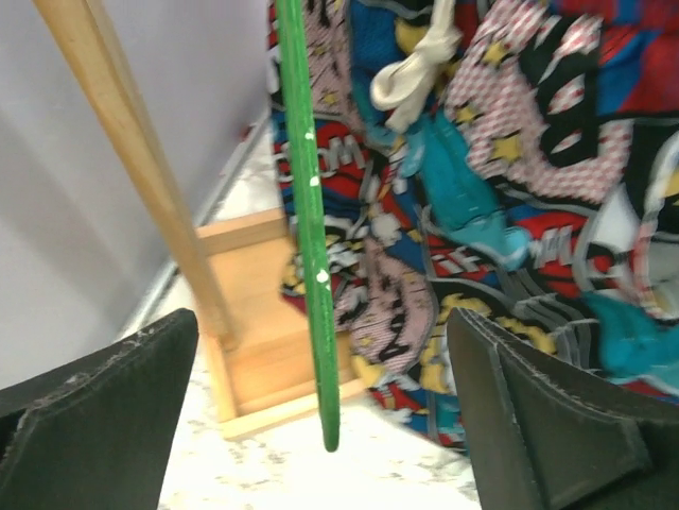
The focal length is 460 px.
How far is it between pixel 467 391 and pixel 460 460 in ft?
1.392

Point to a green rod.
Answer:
(307, 211)

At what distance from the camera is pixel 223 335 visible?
0.487 metres

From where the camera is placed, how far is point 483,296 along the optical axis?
35.5cm

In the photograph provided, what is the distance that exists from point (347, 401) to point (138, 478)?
15.11 inches

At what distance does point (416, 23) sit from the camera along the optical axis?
27.8 centimetres

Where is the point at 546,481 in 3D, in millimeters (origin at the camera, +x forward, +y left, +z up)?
(78, -36, -40)

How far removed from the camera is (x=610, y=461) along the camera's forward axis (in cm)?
6.0

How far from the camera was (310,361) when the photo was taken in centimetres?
52.5

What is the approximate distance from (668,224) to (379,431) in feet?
1.247

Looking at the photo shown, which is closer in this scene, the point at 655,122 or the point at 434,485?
the point at 655,122

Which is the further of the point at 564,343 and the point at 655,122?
the point at 564,343

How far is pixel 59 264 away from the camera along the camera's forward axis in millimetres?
419

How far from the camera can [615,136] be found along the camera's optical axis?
0.209 metres

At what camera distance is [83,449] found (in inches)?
3.24

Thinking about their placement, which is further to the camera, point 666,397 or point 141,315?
point 141,315

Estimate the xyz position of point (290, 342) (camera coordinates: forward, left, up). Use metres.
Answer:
(0.535, 0.057, -0.102)

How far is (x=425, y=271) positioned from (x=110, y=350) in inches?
11.71
